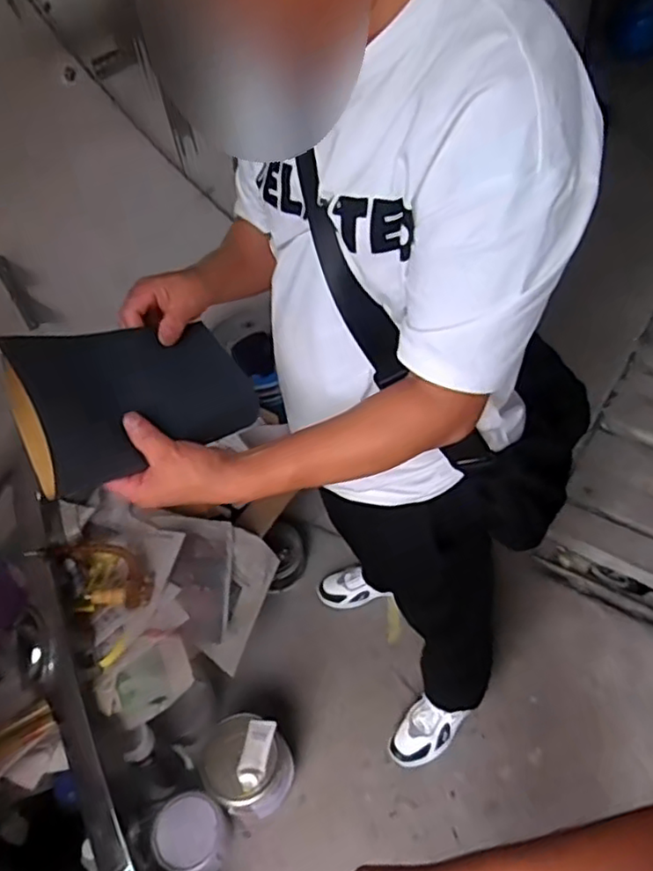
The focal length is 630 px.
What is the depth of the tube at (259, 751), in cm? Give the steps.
Opposite edges: (261, 719), (243, 791)
Physical size ~ 13.9 cm
Size in the image = sqrt((261 - 243)**2 + (791 - 719)**2) = 74 px
Distance = focal length * physical size / size in the image = 630 * 13.9 / 74 = 118.3 cm
